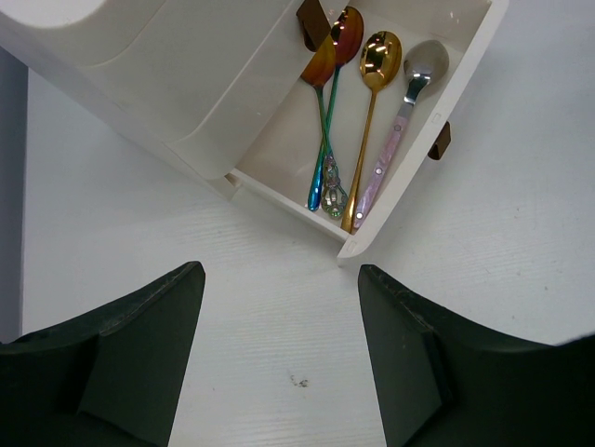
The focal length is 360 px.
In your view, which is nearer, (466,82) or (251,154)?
(466,82)

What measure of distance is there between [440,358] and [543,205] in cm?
33.6

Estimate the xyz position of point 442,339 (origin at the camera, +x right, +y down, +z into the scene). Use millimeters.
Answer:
(30, 22, 73)

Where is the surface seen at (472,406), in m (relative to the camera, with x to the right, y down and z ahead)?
(0.029, 0.029, 0.059)

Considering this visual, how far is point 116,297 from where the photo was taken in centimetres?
36.9

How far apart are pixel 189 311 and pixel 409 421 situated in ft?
0.27

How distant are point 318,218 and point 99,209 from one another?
254mm

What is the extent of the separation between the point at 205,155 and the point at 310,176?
0.442 ft

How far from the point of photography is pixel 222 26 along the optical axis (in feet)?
0.64

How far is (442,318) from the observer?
3.43 inches

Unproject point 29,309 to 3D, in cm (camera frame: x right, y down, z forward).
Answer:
(-27.9, 8.5, 37.9)

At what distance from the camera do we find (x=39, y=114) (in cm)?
42.7

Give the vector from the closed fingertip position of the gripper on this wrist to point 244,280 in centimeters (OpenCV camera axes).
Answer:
(-4.3, 3.3, 20.5)

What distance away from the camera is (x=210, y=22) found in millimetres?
186

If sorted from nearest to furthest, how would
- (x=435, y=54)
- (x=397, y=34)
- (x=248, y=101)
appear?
(x=248, y=101)
(x=435, y=54)
(x=397, y=34)

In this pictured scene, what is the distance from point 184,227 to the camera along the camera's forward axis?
1.226 ft

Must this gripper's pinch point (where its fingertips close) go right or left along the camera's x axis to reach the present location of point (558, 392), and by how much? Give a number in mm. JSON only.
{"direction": "right", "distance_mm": 37}

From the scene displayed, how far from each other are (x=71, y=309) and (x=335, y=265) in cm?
27.6

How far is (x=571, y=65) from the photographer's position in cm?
35.4

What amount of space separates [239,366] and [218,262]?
0.10 m

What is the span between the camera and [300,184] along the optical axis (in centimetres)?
36.4

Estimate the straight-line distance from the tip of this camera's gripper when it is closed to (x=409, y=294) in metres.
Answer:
0.06

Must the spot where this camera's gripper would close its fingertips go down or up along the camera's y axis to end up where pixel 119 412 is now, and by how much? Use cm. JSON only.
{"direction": "down", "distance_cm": 2.4}

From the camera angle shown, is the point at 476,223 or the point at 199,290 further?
the point at 476,223

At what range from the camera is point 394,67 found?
0.35 meters

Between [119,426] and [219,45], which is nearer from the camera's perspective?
[119,426]

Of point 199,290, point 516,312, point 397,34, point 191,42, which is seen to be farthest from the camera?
point 397,34
